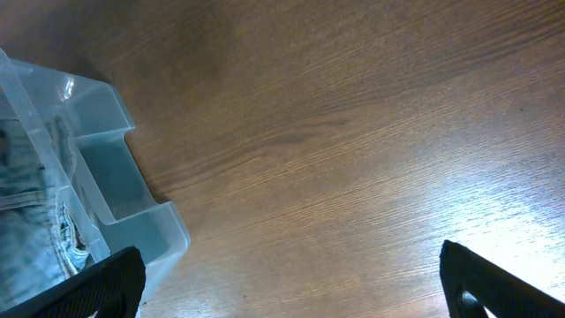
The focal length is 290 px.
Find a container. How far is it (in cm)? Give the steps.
Pixel: (115, 194)
Edge pixels: (32, 64), (169, 272)
Size in the image = √((169 − 32)² + (272 − 64)²) = 249 px
Physical size ≈ 25.8 cm
Distance = focal length × physical size / size in the image = 290 × 25.8 / 249 = 30.0 cm
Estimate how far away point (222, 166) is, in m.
0.35
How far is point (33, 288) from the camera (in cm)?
29.8
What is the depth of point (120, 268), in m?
0.08
